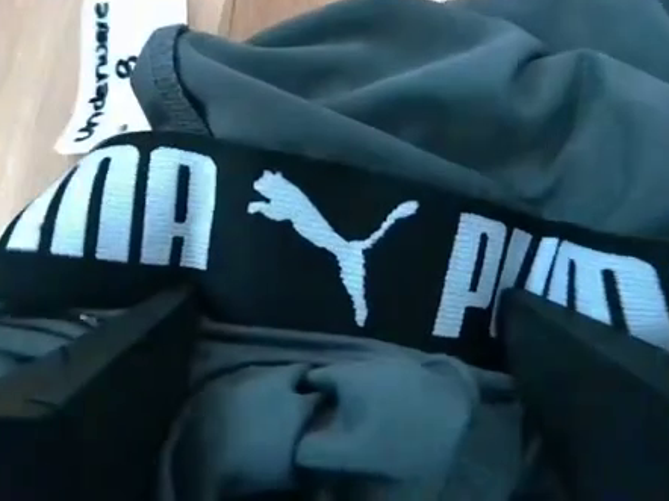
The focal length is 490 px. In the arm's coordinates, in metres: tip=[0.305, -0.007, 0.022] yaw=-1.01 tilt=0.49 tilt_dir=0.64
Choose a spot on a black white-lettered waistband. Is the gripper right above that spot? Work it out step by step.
Black white-lettered waistband: at (347, 236)
Spot straight below the gripper: (349, 318)
Offset right in the image ≈ -0.001 m
Offset up in the image ≈ 0.017 m
Image right, in the arm's axes = (cos(yaw), sin(yaw)) = (cos(-1.01), sin(-1.01)) = (0.532, -0.847)
Image up, in the arm's axes = (-sin(yaw), cos(yaw)) = (0.847, 0.532)
Move = offset right × image right + offset up × image up = -0.001 × (0.532, -0.847) + 0.017 × (0.847, 0.532) = (0.014, 0.010) m
Goal = tip + move = (0.305, -0.007) + (0.014, 0.010) = (0.319, 0.003) m
Distance to move = √(0.014² + 0.010²) = 0.017 m
Lined up (within 0.02 m)? 0.017 < 0.02, so yes
